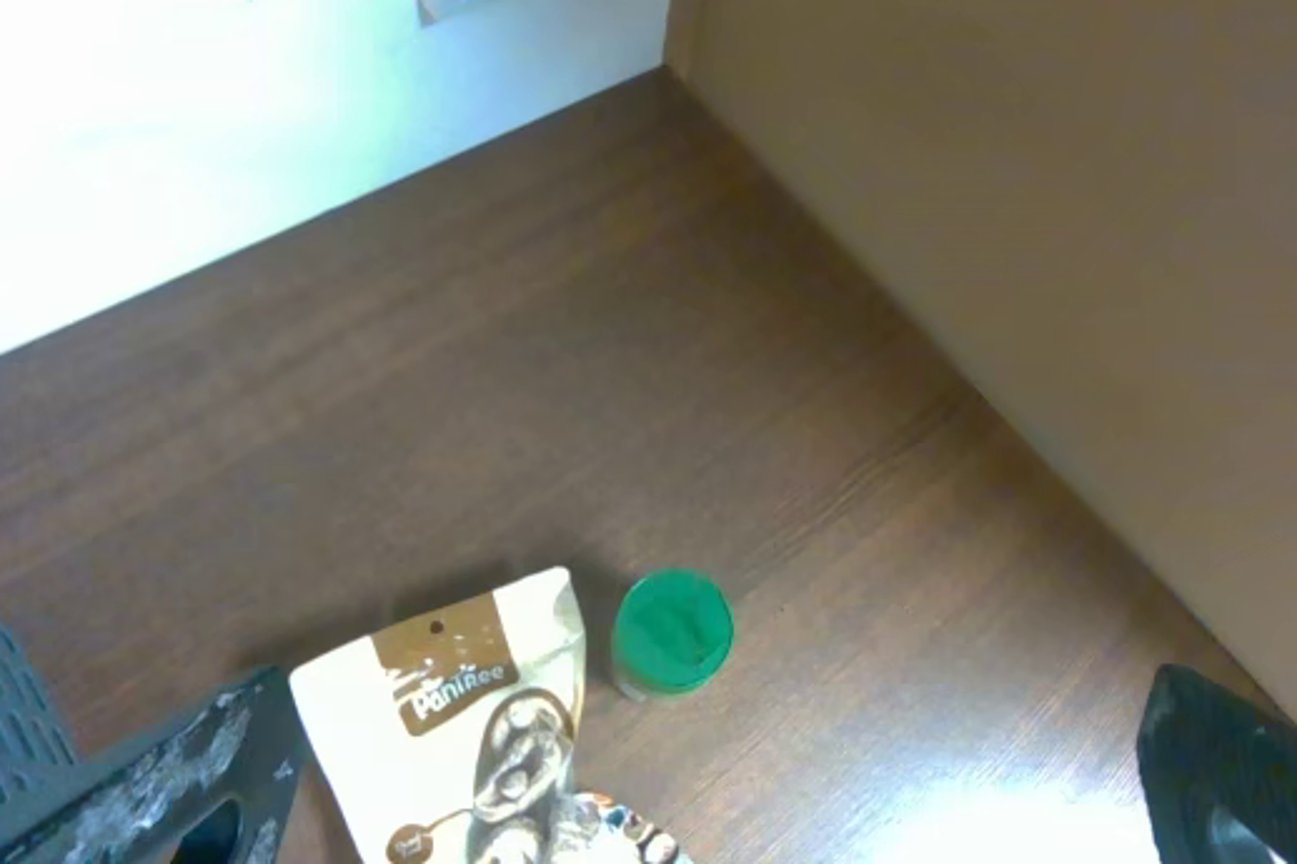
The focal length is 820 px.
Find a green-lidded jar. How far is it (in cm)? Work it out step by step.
Pixel: (674, 617)
Endpoints: (672, 572), (672, 694)
Size in the image = 694 - 572 = 122 px
Real size ≈ 6.6 cm
Distance = focal length · real size / size in the image = 820 · 6.6 / 122 = 44.4 cm
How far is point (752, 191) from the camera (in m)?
0.713
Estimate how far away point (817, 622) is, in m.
0.553
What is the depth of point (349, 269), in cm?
60.2
